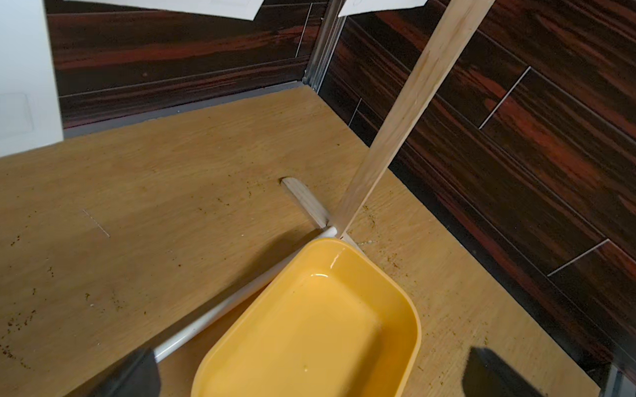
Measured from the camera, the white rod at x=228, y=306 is 0.39 metres away.
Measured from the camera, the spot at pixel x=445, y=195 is 0.63 metres away.
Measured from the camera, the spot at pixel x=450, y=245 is 0.58 metres away.
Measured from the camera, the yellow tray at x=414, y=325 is 0.40 metres away.
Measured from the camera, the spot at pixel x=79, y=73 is 0.43 metres away.
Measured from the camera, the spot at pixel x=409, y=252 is 0.54 metres away.
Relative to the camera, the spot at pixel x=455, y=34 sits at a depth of 0.27 metres.
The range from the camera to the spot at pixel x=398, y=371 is 0.37 metres.
